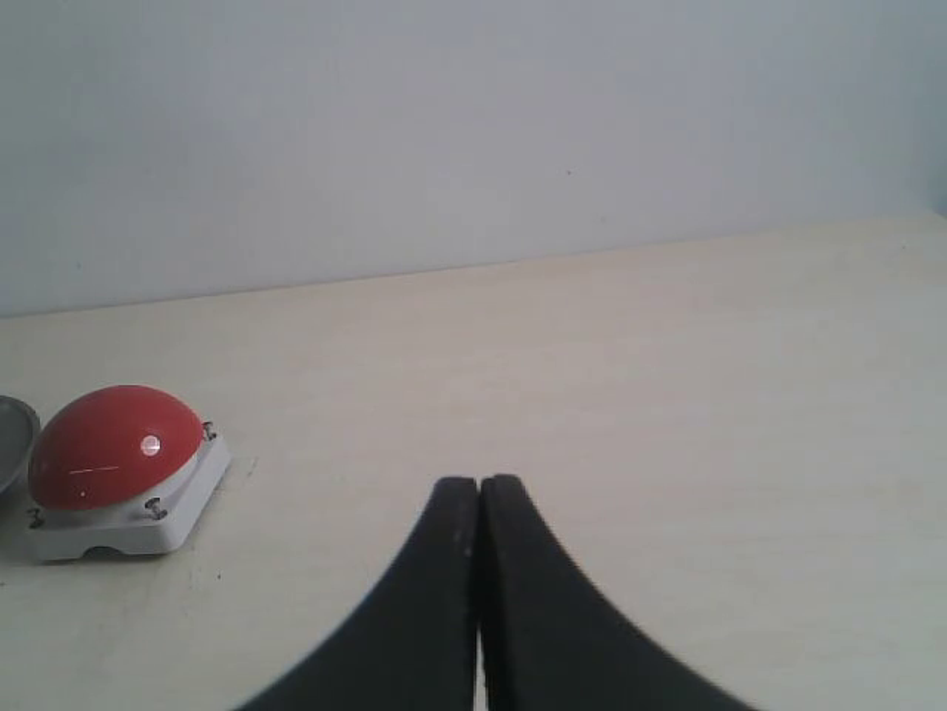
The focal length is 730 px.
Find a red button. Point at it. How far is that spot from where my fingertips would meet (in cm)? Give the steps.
Where the fingertips would meet: at (480, 533), depth ≈ 12.0 cm
Red button: at (116, 446), depth ≈ 38.6 cm
Ahead = object depth - fingertip depth = 38.6 - 12.0 = 26.6 cm
Right of the fingertips ≈ -18.8 cm
Down from the fingertips ≈ 2.8 cm
Distance = √(ahead² + right² + down²) = √(26.6² + (-18.8)² + 2.8²) = 32.7 cm
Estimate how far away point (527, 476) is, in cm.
41.5
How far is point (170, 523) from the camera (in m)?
0.387
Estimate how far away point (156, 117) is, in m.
0.595
